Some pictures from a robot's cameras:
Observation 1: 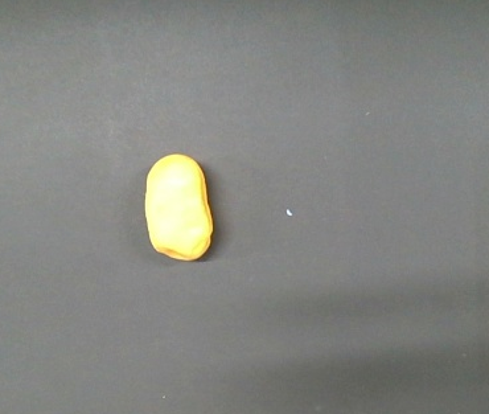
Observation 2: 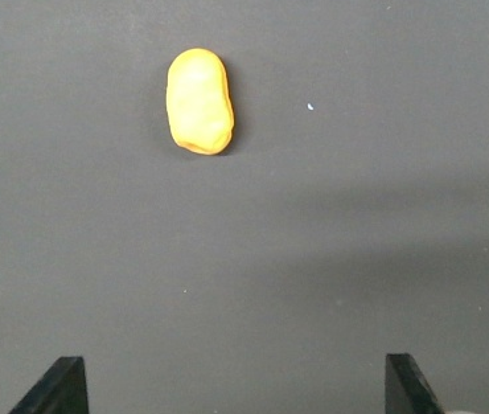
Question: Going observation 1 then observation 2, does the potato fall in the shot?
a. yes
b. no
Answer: b.

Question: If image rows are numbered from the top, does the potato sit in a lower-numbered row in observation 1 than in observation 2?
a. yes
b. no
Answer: b.

